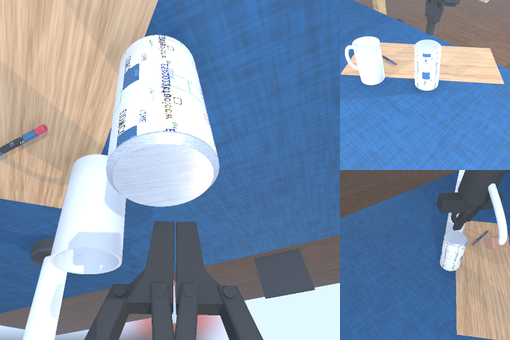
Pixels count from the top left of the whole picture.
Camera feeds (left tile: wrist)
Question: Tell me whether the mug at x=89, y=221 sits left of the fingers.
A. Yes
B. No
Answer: A

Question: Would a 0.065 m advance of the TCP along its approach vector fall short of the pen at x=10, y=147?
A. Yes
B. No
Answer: A

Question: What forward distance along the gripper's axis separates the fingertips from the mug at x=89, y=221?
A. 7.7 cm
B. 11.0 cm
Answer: A

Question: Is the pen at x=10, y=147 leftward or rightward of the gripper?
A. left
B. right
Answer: A

